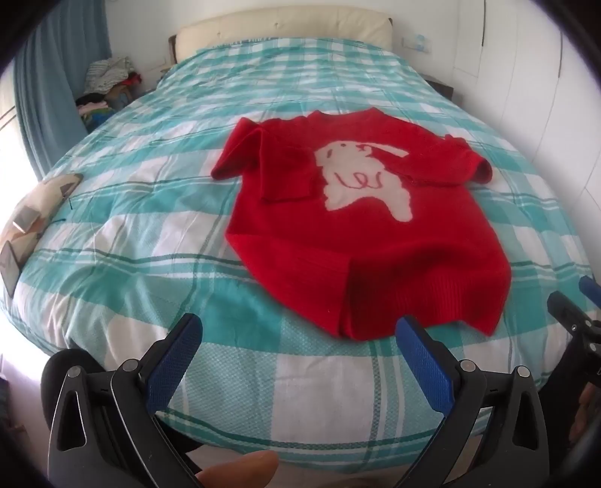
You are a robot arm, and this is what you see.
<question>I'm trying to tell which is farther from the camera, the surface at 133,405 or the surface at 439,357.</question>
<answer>That's the surface at 439,357.</answer>
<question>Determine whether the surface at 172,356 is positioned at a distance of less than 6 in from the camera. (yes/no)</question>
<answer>Yes</answer>
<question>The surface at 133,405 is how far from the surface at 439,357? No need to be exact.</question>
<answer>They're about 4 in apart.</answer>
